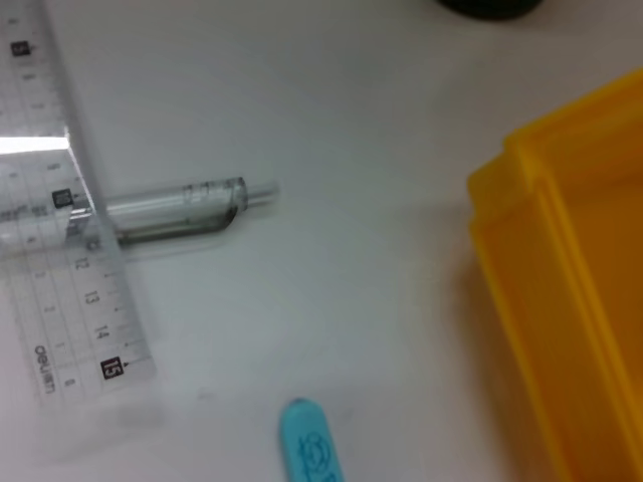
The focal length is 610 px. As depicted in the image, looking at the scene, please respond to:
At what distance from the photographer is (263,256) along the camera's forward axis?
0.642 feet

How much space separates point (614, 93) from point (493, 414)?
112 mm

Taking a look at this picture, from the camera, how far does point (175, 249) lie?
0.19 m

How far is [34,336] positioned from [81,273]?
2.0 cm

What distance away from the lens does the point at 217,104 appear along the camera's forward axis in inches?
8.00

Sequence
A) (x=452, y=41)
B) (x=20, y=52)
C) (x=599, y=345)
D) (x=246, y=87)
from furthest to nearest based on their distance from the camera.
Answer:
(x=452, y=41)
(x=246, y=87)
(x=20, y=52)
(x=599, y=345)

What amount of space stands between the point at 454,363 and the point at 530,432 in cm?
3.6

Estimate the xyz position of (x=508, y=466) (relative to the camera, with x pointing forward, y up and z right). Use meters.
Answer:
(0.205, -0.075, 0.060)

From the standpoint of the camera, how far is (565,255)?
0.16 meters

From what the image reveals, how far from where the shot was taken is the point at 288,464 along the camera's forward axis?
0.18 meters

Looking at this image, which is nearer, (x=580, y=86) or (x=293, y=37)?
(x=293, y=37)

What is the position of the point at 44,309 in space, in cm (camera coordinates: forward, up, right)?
(16.0, -1.8, -7.4)

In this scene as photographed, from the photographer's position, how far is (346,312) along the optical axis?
0.20 meters

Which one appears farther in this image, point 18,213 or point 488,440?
point 488,440

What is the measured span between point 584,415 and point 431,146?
0.356 feet

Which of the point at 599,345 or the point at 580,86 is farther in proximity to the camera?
the point at 580,86

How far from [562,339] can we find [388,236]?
70 millimetres

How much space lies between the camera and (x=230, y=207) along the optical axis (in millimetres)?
189

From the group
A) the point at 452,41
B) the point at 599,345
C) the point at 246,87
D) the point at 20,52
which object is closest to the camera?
the point at 599,345

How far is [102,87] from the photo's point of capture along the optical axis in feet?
0.63

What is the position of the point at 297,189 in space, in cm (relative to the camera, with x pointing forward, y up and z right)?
(20.5, 1.8, -1.0)

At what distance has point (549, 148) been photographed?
162 mm

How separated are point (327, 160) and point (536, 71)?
103mm
